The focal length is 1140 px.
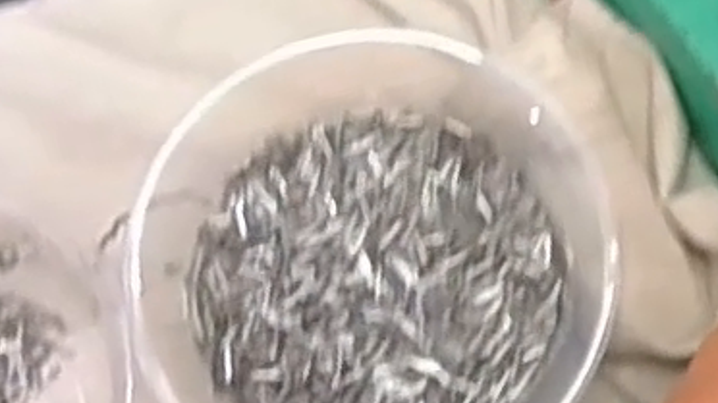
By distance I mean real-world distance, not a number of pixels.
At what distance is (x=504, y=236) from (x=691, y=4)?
0.078 m

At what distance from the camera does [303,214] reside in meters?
0.310

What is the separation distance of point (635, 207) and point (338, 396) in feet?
0.295

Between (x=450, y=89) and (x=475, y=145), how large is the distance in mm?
20

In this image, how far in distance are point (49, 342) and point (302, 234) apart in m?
0.089

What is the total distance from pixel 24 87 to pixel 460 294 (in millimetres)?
158

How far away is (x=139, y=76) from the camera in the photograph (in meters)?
0.360

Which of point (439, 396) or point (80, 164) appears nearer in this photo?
point (439, 396)

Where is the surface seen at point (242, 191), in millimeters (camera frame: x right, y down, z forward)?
(-31, -3, 315)

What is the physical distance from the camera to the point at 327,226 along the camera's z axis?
0.308 meters

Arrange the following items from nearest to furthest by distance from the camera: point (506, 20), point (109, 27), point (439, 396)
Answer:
point (439, 396), point (506, 20), point (109, 27)

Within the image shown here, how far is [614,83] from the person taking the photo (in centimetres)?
31.4

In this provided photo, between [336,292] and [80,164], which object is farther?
[80,164]

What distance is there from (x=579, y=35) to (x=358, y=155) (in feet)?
0.238

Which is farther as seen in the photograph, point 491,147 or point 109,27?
point 109,27

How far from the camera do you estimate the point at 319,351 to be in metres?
0.296

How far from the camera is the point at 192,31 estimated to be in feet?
1.184

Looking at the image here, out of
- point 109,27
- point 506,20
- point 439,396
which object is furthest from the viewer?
point 109,27

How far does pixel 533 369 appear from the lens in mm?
290

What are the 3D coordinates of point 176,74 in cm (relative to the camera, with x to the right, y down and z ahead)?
(-5.5, -3.9, 35.8)

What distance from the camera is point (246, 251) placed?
30.8 cm

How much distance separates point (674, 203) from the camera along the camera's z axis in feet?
0.947

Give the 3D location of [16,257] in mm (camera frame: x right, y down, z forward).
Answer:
(-101, 17, 353)
